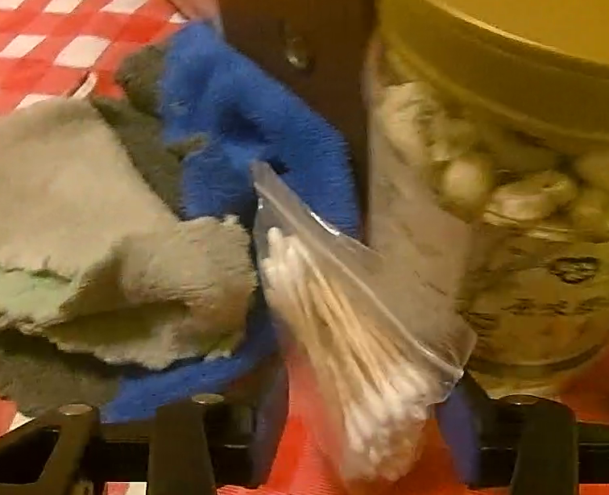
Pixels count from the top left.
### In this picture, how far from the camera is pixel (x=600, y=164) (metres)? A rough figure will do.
0.11 metres.

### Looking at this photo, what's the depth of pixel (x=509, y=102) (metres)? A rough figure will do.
0.11 metres.

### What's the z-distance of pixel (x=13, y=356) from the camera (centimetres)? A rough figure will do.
22 centimetres.

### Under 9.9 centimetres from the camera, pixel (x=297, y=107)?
No.

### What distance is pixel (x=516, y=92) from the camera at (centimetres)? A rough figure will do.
10 centimetres.

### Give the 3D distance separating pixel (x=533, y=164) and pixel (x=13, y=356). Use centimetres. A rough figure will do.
20 centimetres.

